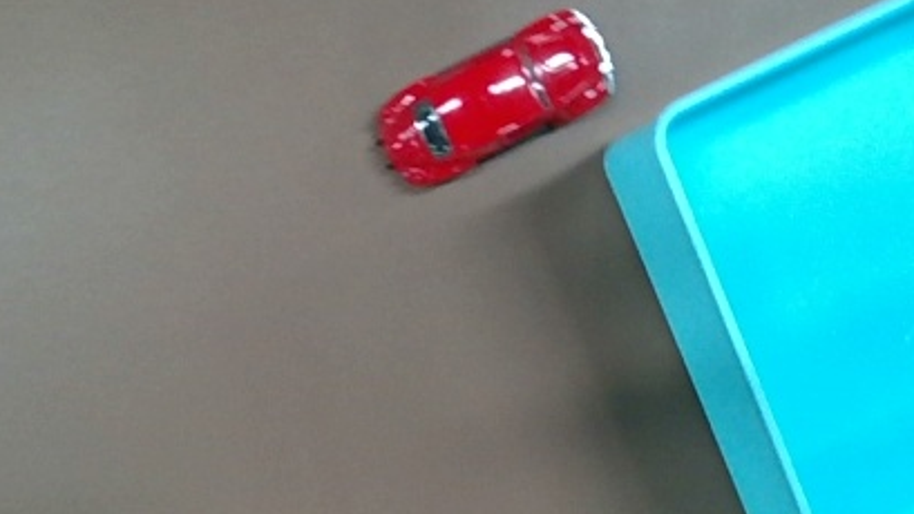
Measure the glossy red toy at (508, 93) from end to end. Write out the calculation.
True size ≈ 11.1 cm
Opposite edges: (387, 154), (605, 45)
Size in the image = √((605 − 387)² + (154 − 45)²) = 244 px
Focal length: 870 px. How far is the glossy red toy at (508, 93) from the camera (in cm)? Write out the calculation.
Depth = focal length × true size ÷ size in the image = 870 × 11.1 ÷ 244 = 39.6 cm
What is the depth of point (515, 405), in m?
0.433
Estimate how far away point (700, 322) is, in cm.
36.9
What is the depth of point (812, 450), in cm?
44.5
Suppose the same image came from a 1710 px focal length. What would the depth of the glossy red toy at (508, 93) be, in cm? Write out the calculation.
Depth = focal length × true size ÷ size in the image = 1710 × 11.1 ÷ 244 = 77.8 cm
